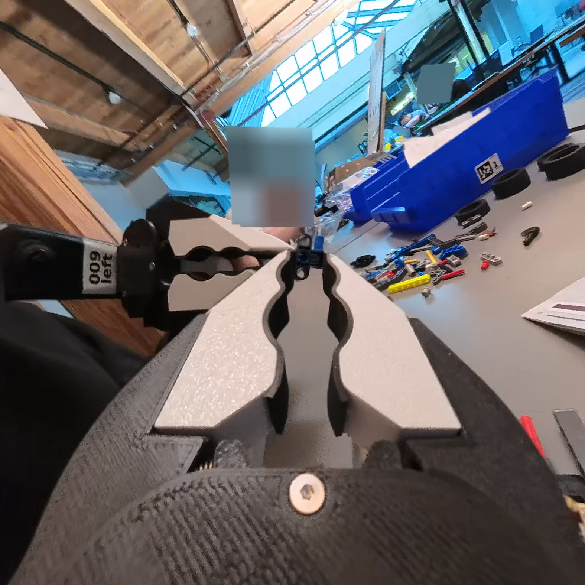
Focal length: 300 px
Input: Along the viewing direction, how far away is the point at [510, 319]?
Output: Roughly 21.1 centimeters
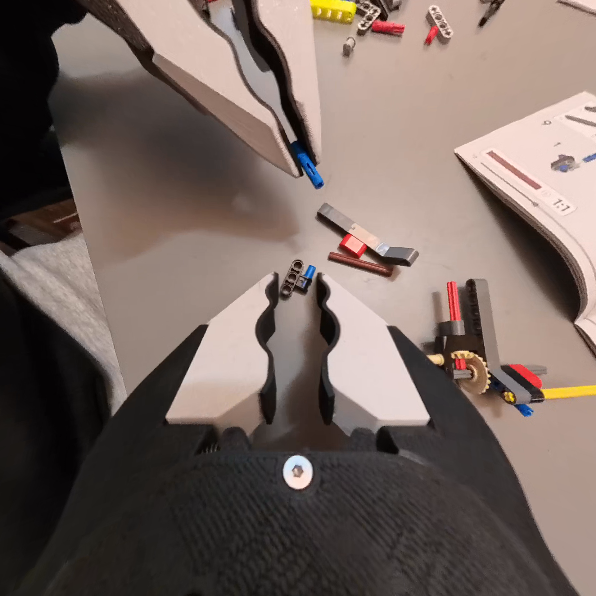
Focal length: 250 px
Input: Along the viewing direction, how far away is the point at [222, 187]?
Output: Roughly 17.0 centimeters
